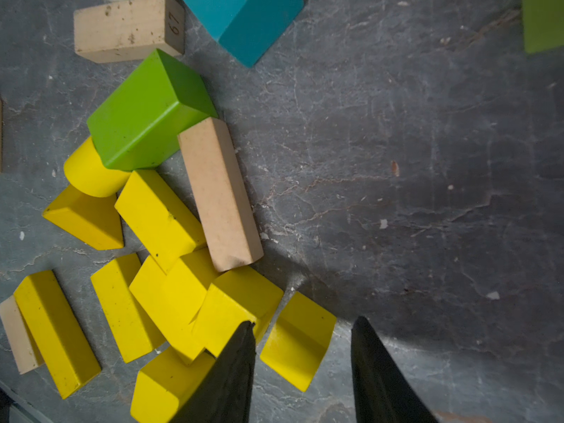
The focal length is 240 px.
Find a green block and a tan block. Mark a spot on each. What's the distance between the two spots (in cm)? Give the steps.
Green block: pixel (147, 113), depth ≈ 11.8 cm
Tan block: pixel (220, 195), depth ≈ 12.6 cm
Difference across the image ≈ 5.0 cm
Depth difference = 12.6 - 11.8 = 0.8 cm
Straight-line distance = √(difference across the image² + depth difference²) = √(5.0² + 0.8²) = 5.1 cm
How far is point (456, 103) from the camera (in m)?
0.103
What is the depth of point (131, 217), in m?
0.146
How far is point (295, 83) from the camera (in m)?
0.124
